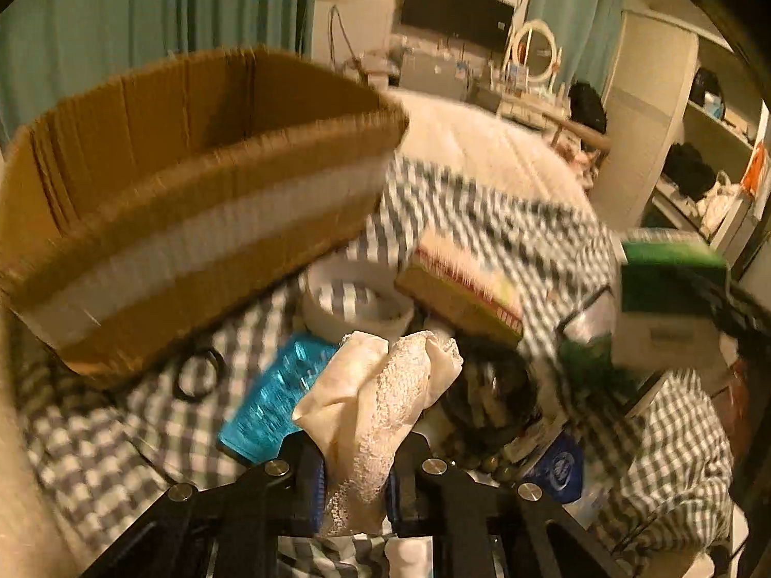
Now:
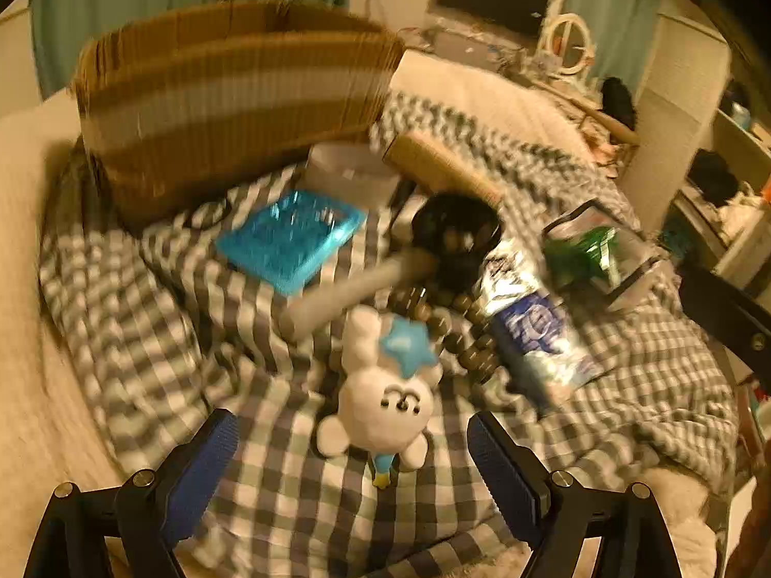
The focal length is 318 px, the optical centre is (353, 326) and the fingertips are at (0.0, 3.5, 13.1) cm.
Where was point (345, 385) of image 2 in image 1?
out of view
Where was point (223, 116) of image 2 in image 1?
[195, 269]
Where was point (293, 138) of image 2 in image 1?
[283, 262]
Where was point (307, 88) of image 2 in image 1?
[297, 205]
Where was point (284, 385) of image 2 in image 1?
out of view
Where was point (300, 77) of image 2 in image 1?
[288, 194]
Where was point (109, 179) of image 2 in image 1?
[72, 370]
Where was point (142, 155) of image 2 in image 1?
[104, 337]
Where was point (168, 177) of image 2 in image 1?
[142, 347]
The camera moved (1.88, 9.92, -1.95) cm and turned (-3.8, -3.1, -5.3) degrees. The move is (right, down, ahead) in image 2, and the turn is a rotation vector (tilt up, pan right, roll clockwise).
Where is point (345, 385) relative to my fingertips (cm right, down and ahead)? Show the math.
Match in image 1: out of view, so can't triangulate
Depth ~ 13.0 cm
Right of the camera = (x - centre x) * depth / focal length = (345 - 353) * 13.0 / 318 = -0.3 cm
Down from the camera = (y - centre y) * depth / focal length = (385 - 326) * 13.0 / 318 = 2.4 cm
From the fingertips = (right, down, depth) - fingertips = (-0.3, 2.4, 13.0) - (0.0, 3.5, 13.1) = (-0.3, -1.1, -0.1) cm
Is that point where the fingertips would close? maybe
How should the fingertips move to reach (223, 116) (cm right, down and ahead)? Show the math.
Match in image 1: (195, 269)
Lens distortion: too large to triangulate
Depth ~ 17.2 cm
Right of the camera ~ -9.0 cm
Down from the camera ~ -14.6 cm
From the fingertips = (right, down, depth) - fingertips = (-9.0, -14.6, 17.2) - (0.0, 3.5, 13.1) = (-9.0, -18.1, 4.1) cm
Is that point where the fingertips would close? no
